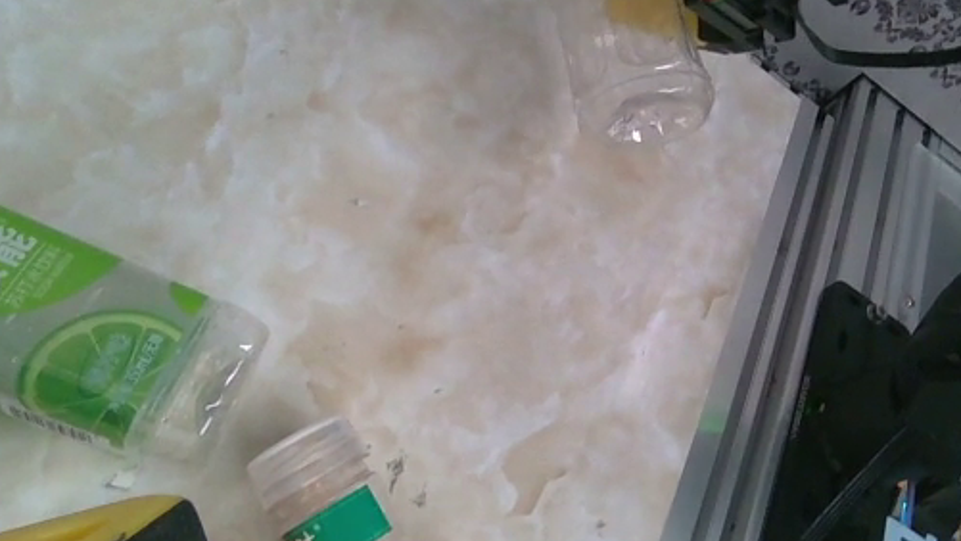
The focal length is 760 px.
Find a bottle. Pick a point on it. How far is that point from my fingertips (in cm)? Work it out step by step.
Where the fingertips would meet: at (578, 540), depth ≈ 9.4 cm
Bottle: at (96, 350), depth ≈ 23.7 cm
Ahead = object depth - fingertip depth = 23.7 - 9.4 = 14.3 cm
Right of the fingertips ≈ -15.1 cm
Down from the fingertips ≈ -0.7 cm
Distance = sqrt(ahead^2 + right^2 + down^2) = sqrt(14.3^2 + (-15.1)^2 + (-0.7)^2) = 20.8 cm
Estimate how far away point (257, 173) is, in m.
0.345
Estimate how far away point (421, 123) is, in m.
0.398
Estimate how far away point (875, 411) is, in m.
0.392
